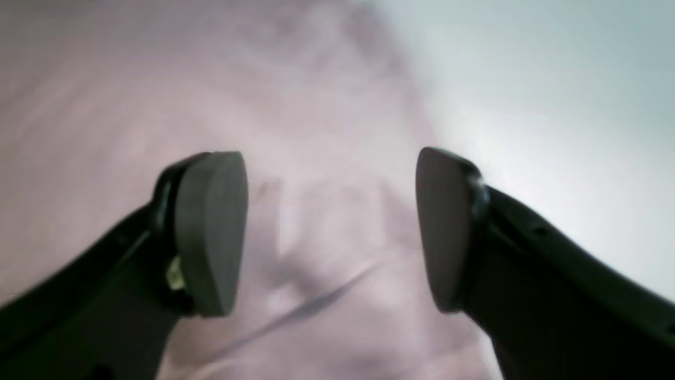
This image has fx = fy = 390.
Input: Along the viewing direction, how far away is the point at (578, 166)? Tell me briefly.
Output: Close to 0.289 m.
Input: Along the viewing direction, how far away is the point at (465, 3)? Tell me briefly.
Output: Close to 0.359 m.
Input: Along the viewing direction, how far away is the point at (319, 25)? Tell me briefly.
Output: Close to 0.306 m.
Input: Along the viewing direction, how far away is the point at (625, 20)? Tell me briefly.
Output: Close to 0.392 m.
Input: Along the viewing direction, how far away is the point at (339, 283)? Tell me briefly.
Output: Close to 0.215 m.
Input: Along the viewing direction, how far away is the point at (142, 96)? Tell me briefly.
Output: Close to 0.245 m.
